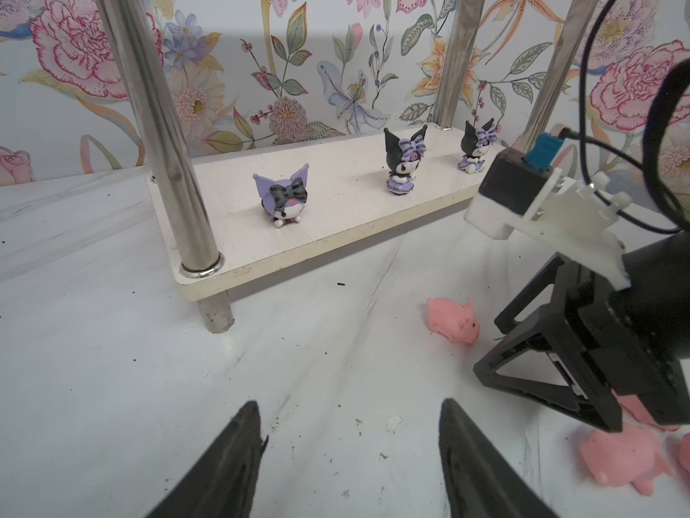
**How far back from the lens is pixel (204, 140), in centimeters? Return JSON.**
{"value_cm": 56.9}

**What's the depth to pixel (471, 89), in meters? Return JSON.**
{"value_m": 0.764}

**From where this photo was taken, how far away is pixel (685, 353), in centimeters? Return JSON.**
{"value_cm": 14.2}

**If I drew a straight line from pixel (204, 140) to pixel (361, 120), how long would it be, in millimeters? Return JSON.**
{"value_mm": 382}

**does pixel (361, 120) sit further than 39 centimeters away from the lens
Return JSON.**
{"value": true}

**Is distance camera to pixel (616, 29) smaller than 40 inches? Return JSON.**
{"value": true}

